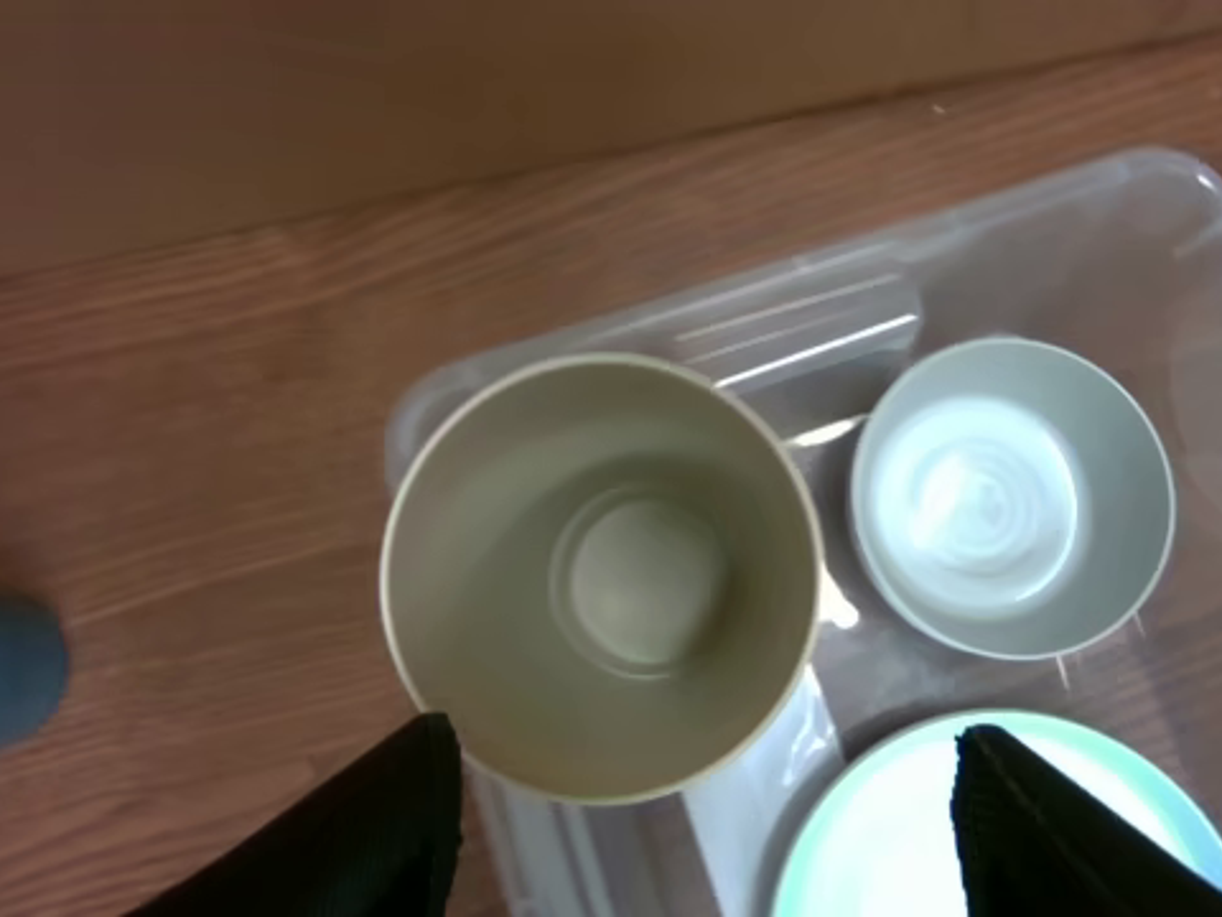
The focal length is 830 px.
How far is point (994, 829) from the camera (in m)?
0.082
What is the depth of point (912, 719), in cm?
36.0
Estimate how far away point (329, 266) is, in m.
0.400
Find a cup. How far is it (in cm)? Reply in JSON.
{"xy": [1011, 482], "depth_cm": 35.3}
